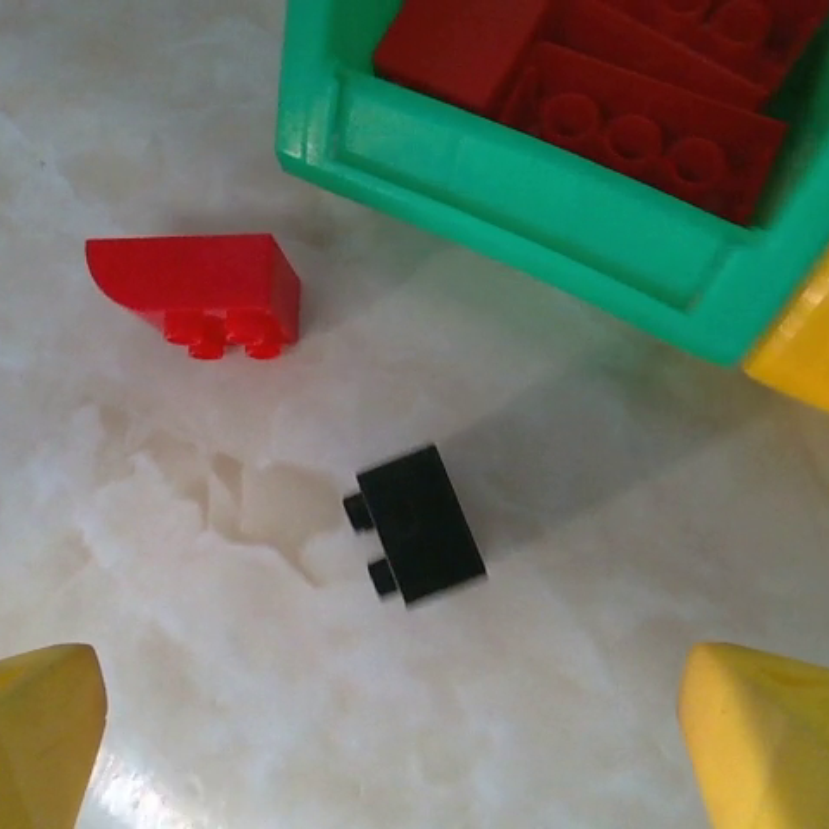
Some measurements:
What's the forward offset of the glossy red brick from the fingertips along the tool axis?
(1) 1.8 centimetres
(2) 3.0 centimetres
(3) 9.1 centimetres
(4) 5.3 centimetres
3
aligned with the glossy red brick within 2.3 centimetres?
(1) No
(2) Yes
1
